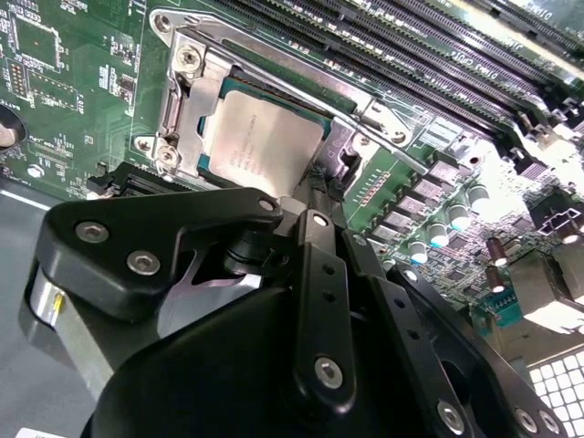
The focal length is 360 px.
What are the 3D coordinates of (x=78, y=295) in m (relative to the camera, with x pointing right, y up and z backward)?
(-0.042, -0.015, -0.071)

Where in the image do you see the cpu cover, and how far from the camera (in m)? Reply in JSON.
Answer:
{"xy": [214, 78], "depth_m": 0.127}

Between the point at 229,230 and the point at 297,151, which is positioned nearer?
the point at 229,230

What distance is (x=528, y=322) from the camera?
0.607ft

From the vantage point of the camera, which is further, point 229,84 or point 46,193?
point 46,193

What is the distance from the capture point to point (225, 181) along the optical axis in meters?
0.161

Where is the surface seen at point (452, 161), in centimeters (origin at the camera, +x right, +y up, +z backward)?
(6.3, 2.2, -14.1)

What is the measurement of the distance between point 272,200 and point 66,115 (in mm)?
108

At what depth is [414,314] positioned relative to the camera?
0.297 ft

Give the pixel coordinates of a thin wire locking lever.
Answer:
[294, 89]

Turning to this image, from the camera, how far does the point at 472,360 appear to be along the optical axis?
0.094 metres

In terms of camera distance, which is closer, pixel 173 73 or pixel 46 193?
pixel 173 73

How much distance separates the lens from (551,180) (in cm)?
14.3

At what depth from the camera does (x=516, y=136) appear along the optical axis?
125 millimetres

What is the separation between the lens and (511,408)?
0.261 ft

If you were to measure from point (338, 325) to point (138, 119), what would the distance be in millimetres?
125

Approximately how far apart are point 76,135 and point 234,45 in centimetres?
9.2

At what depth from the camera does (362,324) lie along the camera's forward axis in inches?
3.58
